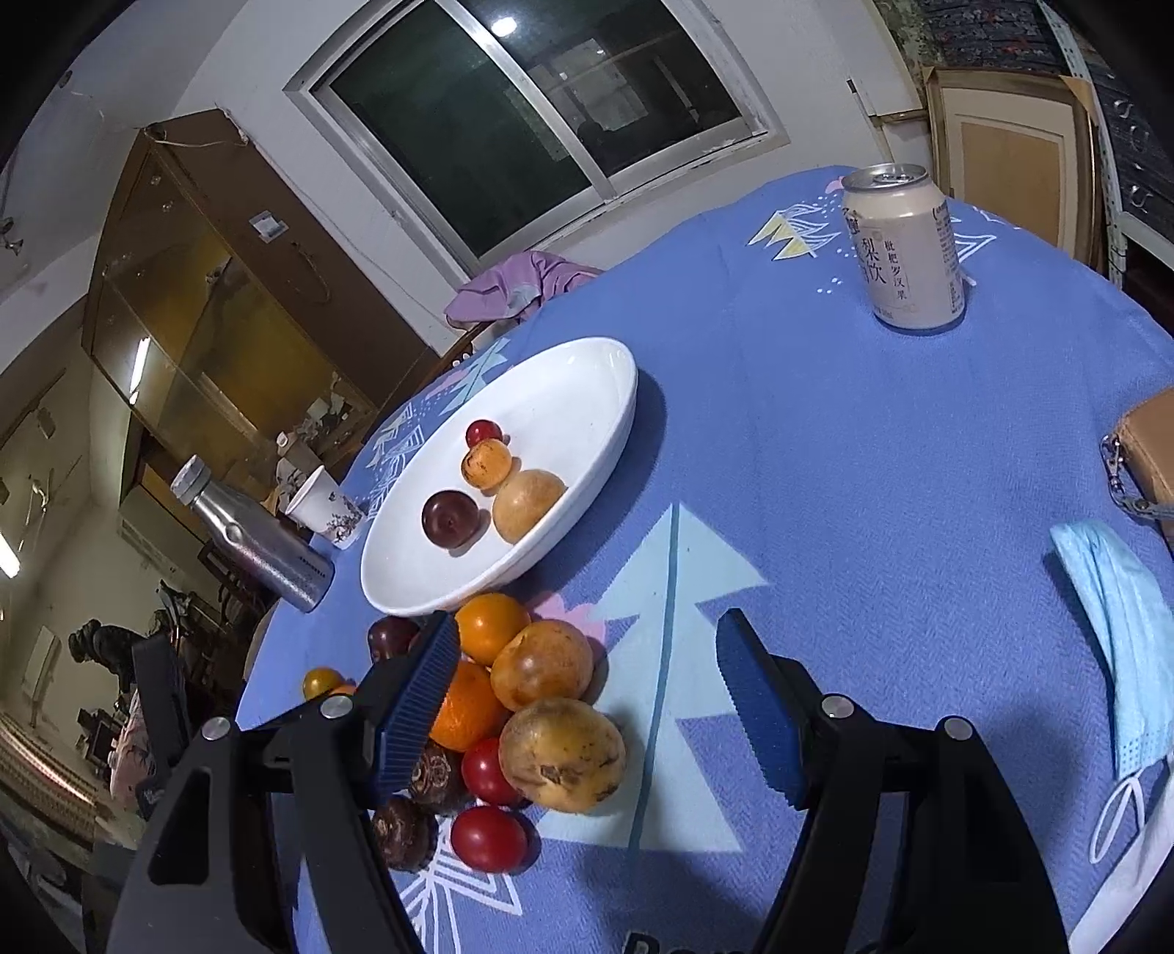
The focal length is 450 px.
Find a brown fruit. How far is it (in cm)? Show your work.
Pixel: (527, 494)
Edge pixels: (496, 528), (549, 472)
Apparent size = sqrt((549 - 496)^2 + (528 - 472)^2) = 77 px
Real size: about 4.2 cm
Depth = focal length * real size / apparent size = 450 * 4.2 / 77 = 24.5 cm
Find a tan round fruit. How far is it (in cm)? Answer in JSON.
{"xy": [560, 753], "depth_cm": 13.1}
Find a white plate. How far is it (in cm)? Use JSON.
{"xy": [564, 409], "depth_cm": 35.0}
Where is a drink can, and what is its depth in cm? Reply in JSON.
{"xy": [894, 210], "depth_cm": 15.0}
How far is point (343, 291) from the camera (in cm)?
117.4
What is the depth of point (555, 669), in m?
0.165
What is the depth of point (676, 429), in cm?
26.6
